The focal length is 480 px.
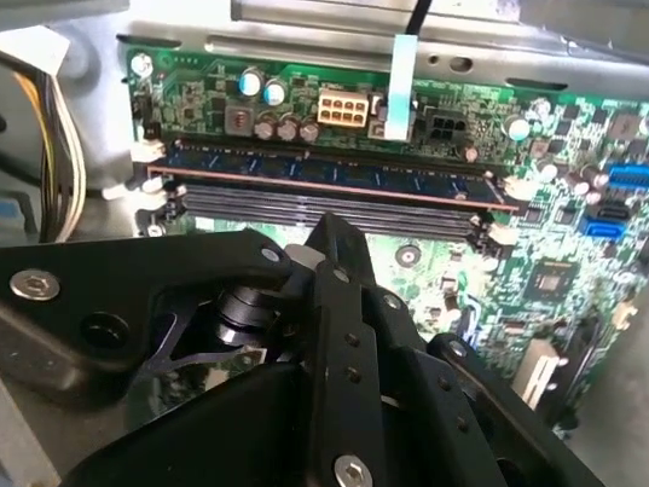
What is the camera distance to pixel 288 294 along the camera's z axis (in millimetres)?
108

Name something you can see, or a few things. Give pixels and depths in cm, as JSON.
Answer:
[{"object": "ram", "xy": [322, 175], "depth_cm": 17.8}]

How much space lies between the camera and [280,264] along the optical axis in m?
0.111

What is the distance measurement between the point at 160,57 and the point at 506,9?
0.447 ft

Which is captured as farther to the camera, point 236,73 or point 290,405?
point 236,73

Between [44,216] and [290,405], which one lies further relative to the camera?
[44,216]

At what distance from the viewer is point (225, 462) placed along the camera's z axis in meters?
0.064

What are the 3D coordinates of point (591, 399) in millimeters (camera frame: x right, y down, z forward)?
(152, 89, 269)

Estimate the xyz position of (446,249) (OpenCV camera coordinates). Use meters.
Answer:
(0.057, 0.003, 0.224)

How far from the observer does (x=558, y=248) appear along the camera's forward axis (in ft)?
0.730

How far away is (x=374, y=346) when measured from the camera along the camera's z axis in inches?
3.69

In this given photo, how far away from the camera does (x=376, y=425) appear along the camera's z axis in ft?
0.236

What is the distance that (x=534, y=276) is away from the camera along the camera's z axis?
0.229m

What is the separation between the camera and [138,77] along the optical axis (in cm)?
18.8

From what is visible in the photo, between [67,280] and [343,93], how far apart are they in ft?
0.441

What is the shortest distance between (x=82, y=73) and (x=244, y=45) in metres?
0.069

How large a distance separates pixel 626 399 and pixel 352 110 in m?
0.204

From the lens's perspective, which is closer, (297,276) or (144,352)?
(144,352)
